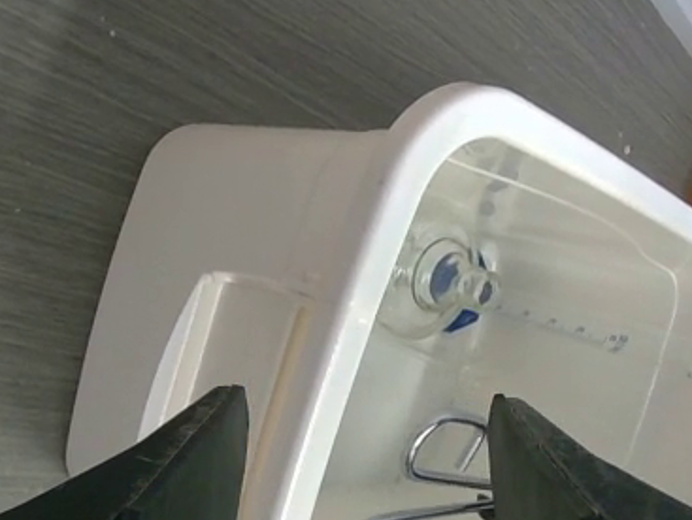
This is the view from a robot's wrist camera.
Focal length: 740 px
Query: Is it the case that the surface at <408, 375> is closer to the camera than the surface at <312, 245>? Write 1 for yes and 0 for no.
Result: 0
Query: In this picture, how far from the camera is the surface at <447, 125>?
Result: It's 200 millimetres away.
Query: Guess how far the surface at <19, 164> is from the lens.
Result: Its depth is about 303 millimetres.
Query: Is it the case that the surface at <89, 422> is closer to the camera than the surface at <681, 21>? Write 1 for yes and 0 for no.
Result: 1
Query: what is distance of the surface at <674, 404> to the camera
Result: That's 428 millimetres.
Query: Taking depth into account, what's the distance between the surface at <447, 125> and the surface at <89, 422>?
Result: Roughly 212 millimetres.
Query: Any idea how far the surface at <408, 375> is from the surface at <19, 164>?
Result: It comes to 277 millimetres.
